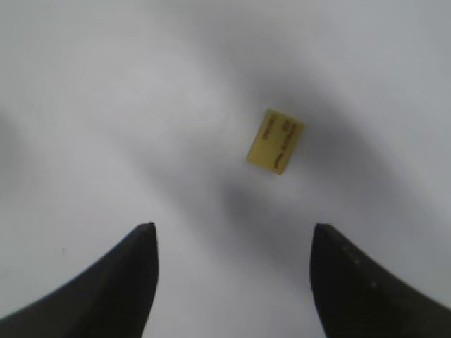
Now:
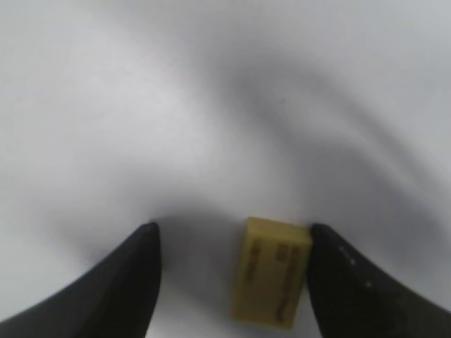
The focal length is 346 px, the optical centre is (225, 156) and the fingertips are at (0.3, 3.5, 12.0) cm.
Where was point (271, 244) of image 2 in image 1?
[281, 120]
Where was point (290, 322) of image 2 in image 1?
[282, 169]
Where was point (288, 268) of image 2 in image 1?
[287, 136]
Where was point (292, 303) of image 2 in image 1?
[286, 158]
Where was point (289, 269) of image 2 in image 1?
[288, 136]
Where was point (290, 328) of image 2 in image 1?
[281, 174]
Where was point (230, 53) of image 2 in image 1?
out of view
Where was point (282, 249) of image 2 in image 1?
[286, 124]
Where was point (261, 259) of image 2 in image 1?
[273, 127]
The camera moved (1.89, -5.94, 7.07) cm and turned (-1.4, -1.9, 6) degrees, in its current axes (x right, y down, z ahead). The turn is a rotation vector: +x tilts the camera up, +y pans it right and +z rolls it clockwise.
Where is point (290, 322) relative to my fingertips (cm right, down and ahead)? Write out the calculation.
Same point in image 1: (282, 169)
Lens distortion: small
Corrected for the turn = (282, 169) rotated by (1.4, 1.9, -6) degrees = (294, 154)
Parallax in y = 154 - 322 = -168 px
Pixels from centre = 154 - 156 = -2 px
Depth = (focal length * move down - pixels from centre * move ahead) / parallax = (346 * (-5.94) - (-2) * 7.07) / (-168) = (-2055.24 - (-14.14)) / (-168) = -2041.1 / (-168) = 12.1 cm
Right of the camera = (x - centre x) * depth / focal length = (290 - 225) * 12.1 / 346 = 2.3 cm
Down from the camera = (y - centre y) * depth / focal length = (322 - 156) * 12.1 / 346 = 5.8 cm
From the fingertips = (right, down, depth) - fingertips = (2.3, 5.8, 12.1) - (0.3, 3.5, 12.0) = (2.0, 2.3, 0.1) cm
Between the fingers? no
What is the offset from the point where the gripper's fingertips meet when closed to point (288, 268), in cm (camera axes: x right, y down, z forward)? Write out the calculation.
Same point in image 1: (287, 136)
Lens distortion: small
Corrected for the turn = (287, 136) rotated by (1.4, 1.9, -6) degrees = (296, 120)
Parallax in y = 120 - 268 = -148 px
Pixels from centre = 120 - 156 = -36 px
Depth = (focal length * move down - pixels from centre * move ahead) / parallax = (346 * (-5.94) - (-36) * 7.07) / (-148) = (-2055.24 - (-254.52)) / (-148) = -1800.72 / (-148) = 12.2 cm
Right of the camera = (x - centre x) * depth / focal length = (288 - 225) * 12.2 / 346 = 2.2 cm
Down from the camera = (y - centre y) * depth / focal length = (268 - 156) * 12.2 / 346 = 3.9 cm
From the fingertips = (right, down, depth) - fingertips = (2.2, 3.9, 12.2) - (0.3, 3.5, 12.0) = (1.9, 0.4, 0.2) cm
Between the fingers? yes
